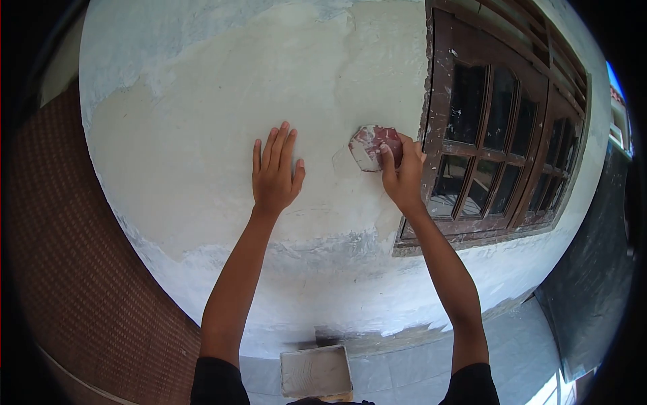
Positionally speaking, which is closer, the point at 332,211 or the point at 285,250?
the point at 332,211

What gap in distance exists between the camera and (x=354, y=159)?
39.0 centimetres

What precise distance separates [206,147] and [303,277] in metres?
0.440

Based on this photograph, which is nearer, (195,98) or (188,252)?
(195,98)

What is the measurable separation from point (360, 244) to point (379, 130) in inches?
11.43

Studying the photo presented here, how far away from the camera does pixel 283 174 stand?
0.365m

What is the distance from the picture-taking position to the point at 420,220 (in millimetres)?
335

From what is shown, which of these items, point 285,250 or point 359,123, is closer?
point 359,123

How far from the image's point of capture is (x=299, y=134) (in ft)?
1.174

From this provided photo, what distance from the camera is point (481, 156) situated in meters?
0.427

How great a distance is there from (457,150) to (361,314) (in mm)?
710

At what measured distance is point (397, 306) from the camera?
75.6 cm

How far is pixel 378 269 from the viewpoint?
22.87 inches

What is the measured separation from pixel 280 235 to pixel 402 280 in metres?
0.434

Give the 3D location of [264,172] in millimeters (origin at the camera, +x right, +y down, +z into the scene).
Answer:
(-109, -64, 370)

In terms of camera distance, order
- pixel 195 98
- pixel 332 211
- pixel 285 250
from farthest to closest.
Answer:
pixel 285 250
pixel 332 211
pixel 195 98

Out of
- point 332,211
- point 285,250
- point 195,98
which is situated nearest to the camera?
point 195,98

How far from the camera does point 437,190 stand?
3.569 m

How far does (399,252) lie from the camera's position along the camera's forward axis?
565mm

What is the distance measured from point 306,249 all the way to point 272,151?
0.902ft

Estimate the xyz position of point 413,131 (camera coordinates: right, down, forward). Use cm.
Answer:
(17.4, -14.6, 35.4)

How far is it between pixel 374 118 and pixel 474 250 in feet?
1.908

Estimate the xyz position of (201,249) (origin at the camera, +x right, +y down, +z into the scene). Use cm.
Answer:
(-35.1, 12.0, 51.7)
